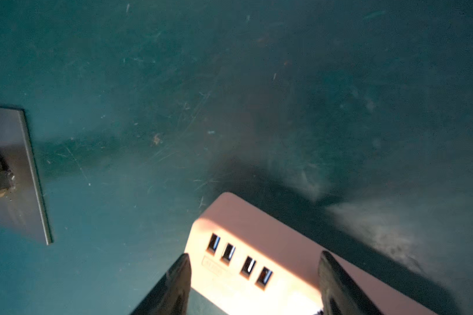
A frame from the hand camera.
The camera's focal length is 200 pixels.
does the gripper need to shift left to line up with the orange strip @ (273,234)
(Y/N)
Answer: N.
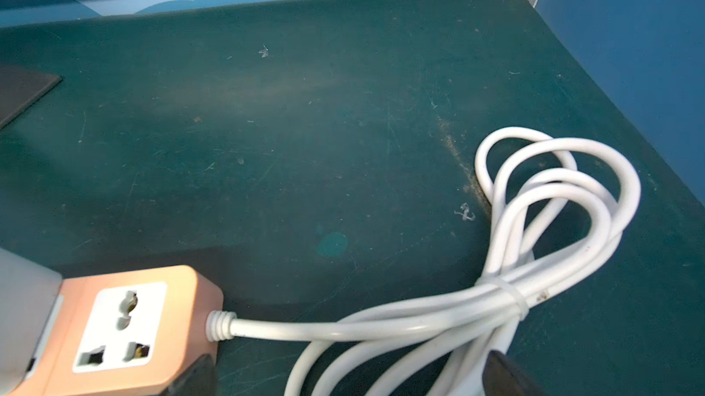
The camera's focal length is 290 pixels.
does the gripper need to shift left to line up with the orange power strip @ (129,325)
(Y/N)
Answer: Y.
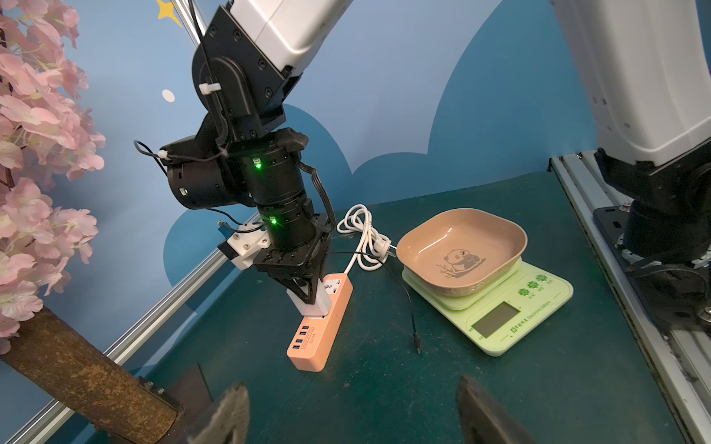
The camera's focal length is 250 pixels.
does the gripper need to shift left to line up with the pale-green electronic scale @ (511,307)
(Y/N)
Answer: N.
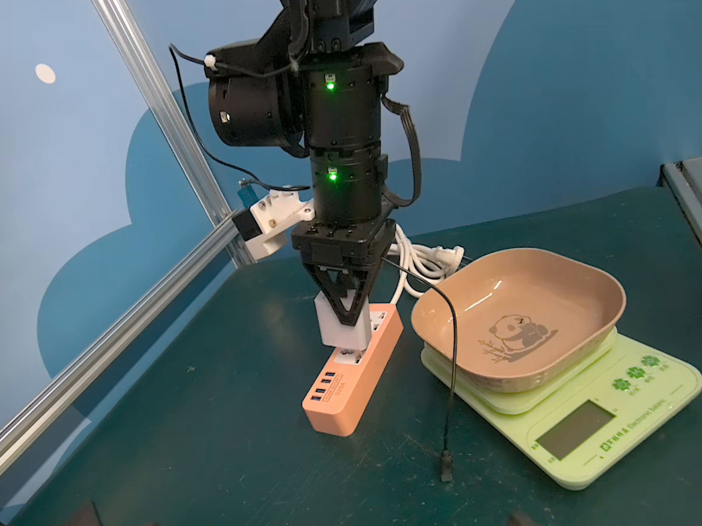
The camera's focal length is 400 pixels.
does the gripper need to shift left to line up with the scale @ (574,405)
(Y/N)
Answer: N.
